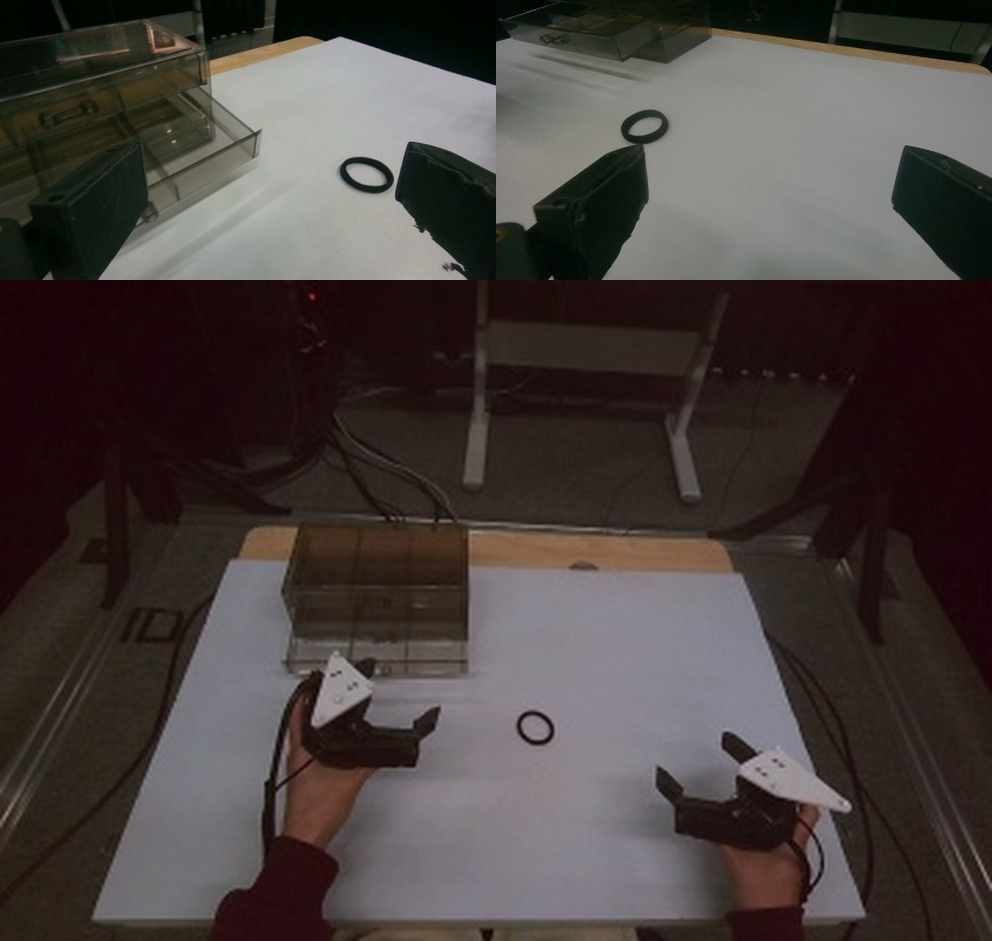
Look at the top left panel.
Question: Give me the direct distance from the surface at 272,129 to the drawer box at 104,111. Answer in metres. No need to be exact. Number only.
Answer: 0.18

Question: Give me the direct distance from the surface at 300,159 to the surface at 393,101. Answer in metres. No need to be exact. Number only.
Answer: 0.20

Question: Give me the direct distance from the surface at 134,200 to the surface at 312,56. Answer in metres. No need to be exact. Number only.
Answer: 0.47

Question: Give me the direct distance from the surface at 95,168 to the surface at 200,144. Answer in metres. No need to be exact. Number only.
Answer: 0.20

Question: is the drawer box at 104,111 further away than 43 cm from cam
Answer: no

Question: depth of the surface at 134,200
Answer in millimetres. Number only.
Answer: 79

